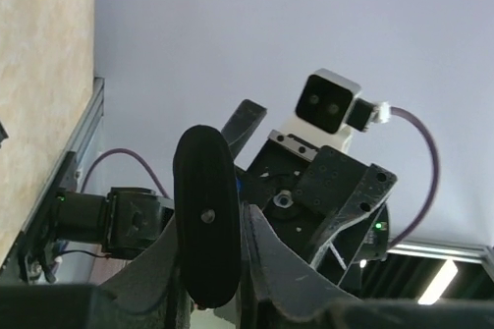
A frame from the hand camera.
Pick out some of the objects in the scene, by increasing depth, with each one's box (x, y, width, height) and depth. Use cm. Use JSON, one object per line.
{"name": "black plastic part", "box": [173, 126, 68, 182], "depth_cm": 9.5}
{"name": "black plastic part", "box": [346, 98, 30, 34], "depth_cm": 34.0}

